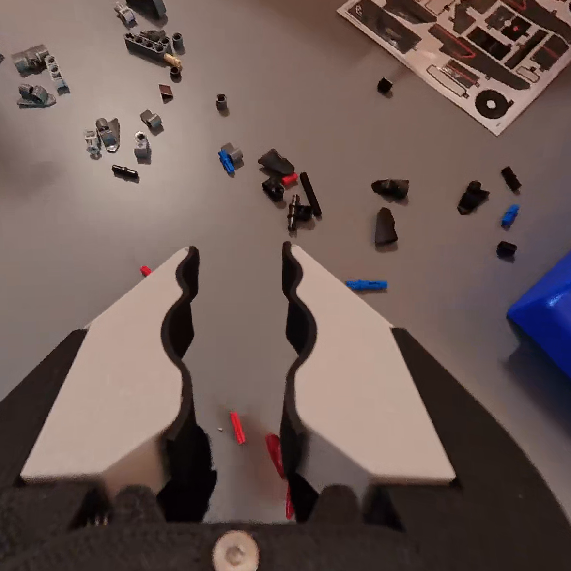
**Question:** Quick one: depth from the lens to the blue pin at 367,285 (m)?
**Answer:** From the lens, the blue pin at 367,285 is about 0.242 meters away.

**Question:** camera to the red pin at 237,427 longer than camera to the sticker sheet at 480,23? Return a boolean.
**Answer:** false

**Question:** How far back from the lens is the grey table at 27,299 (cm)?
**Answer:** From where the picture was taken, the grey table at 27,299 is about 21.1 centimeters away.

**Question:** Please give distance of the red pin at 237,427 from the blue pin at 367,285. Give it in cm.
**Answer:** The distance of the red pin at 237,427 from the blue pin at 367,285 is about 11.2 centimeters.

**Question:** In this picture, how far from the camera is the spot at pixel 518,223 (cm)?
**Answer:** The depth of the spot at pixel 518,223 is 27.4 centimeters.

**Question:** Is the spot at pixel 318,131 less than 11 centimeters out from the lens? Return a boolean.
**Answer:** false

